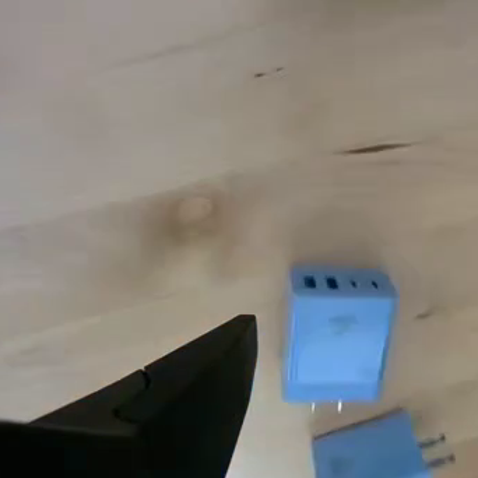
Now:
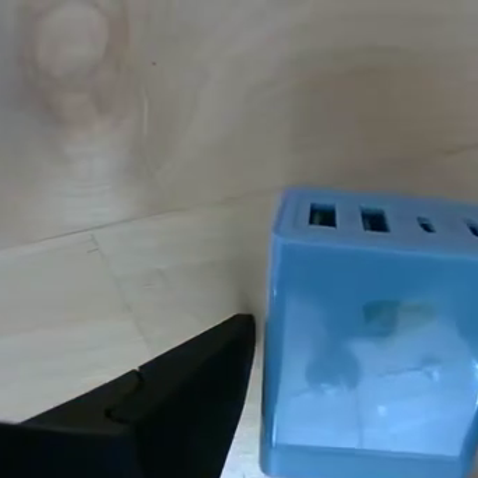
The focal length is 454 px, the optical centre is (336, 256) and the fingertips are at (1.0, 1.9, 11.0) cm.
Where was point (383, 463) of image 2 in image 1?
[340, 387]
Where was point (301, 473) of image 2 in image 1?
[301, 396]
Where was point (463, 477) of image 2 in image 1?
[376, 391]
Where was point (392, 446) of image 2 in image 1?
[344, 379]
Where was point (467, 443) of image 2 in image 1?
[376, 375]
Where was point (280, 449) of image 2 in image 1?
[291, 380]
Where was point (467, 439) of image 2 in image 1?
[378, 374]
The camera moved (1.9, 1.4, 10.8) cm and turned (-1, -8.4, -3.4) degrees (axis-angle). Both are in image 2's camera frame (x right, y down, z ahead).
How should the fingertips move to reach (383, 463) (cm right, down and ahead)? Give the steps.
In image 1: (340, 387)
Lens distortion: small
Without the rotation = (340, 387) rotated by (1, 8.4, 3.4) degrees = (399, 382)
Parallax in y = 382 - 463 = -81 px
Pixels from centre = 382 - 256 = 126 px
Depth = (focal length * move down - pixels from centre * move ahead) / parallax = (454 * 1.4 - 126 * 10.8) / (-81) = (635.6 - 1360.8) / (-81) = -725.2 / (-81) = 9.0 cm
Right of the camera = (x - centre x) * depth / focal length = (383 - 336) * 9.0 / 454 = 0.9 cm
Down from the camera = (y - centre y) * depth / focal length = (463 - 256) * 9.0 / 454 = 4.1 cm
From the fingertips = (right, down, depth) - fingertips = (0.9, 4.1, 9.0) - (1.0, 1.9, 11.0) = (-0.1, 2.2, -2.0) cm
Would the fingertips close on that exact spot? maybe
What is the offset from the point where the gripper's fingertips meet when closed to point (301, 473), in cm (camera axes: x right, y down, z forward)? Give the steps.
In image 1: (301, 396)
Lens distortion: small
Without the rotation = (301, 396) rotated by (1, 8.4, 3.4) degrees = (360, 387)
Parallax in y = 387 - 473 = -86 px
Pixels from centre = 387 - 256 = 131 px
Depth = (focal length * move down - pixels from centre * move ahead) / parallax = (454 * 1.4 - 131 * 10.8) / (-86) = (635.6 - 1414.8) / (-86) = -779.2 / (-86) = 9.1 cm
Right of the camera = (x - centre x) * depth / focal length = (301 - 336) * 9.1 / 454 = -0.7 cm
Down from the camera = (y - centre y) * depth / focal length = (473 - 256) * 9.1 / 454 = 4.3 cm
From the fingertips = (right, down, depth) - fingertips = (-0.7, 4.3, 9.1) - (1.0, 1.9, 11.0) = (-1.7, 2.4, -1.9) cm
Would the fingertips close on that exact spot? maybe
